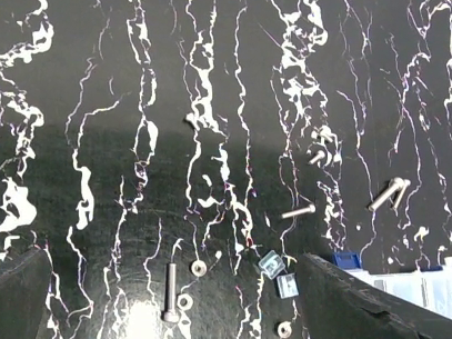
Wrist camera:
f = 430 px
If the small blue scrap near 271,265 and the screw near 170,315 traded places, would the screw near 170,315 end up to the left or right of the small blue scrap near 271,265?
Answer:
right
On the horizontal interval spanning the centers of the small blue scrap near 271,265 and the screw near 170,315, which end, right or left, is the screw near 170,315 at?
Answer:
left
